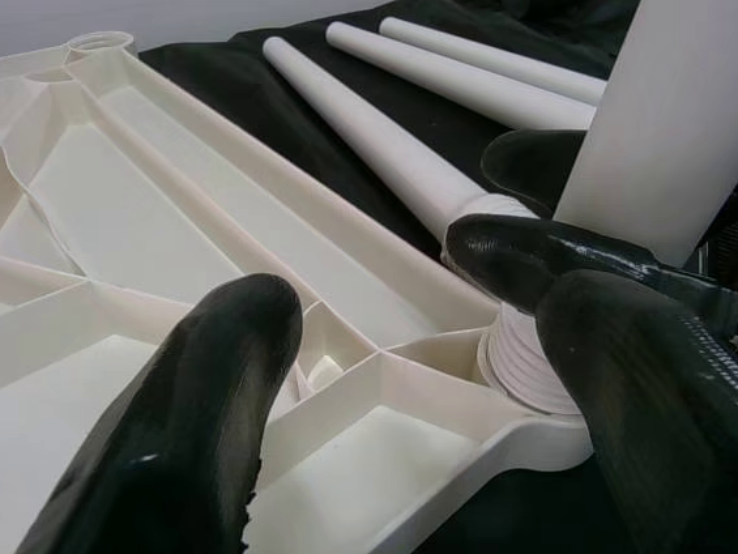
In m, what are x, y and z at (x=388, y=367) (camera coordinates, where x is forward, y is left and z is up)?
(0.175, -0.007, -0.030)

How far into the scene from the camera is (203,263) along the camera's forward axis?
226 mm

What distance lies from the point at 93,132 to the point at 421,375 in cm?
28.8

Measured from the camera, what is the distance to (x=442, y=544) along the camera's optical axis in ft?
0.489

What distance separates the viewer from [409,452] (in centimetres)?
16.3

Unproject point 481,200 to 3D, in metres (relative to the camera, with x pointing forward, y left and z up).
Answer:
(0.209, -0.045, 0.030)

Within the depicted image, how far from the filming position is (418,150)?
0.266m

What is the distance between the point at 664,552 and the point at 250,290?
7.1cm

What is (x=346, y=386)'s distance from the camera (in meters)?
0.169

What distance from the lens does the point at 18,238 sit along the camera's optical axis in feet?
0.780

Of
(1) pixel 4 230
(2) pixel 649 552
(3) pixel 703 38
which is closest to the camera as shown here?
(2) pixel 649 552

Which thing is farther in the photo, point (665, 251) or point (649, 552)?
point (665, 251)

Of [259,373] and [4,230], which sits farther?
[4,230]

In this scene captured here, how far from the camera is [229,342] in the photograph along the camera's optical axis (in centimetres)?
7.4

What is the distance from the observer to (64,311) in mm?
189

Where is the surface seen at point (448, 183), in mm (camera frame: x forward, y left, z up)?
(234, -35, 41)

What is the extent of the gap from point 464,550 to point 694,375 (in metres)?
0.109

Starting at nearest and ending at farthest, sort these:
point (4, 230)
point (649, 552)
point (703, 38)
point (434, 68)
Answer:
point (649, 552) → point (703, 38) → point (4, 230) → point (434, 68)

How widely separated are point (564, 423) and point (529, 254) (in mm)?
53

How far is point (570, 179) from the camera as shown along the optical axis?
132mm

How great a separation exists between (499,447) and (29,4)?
52.7cm

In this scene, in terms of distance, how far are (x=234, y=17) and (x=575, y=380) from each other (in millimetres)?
599

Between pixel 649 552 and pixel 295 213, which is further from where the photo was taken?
pixel 295 213
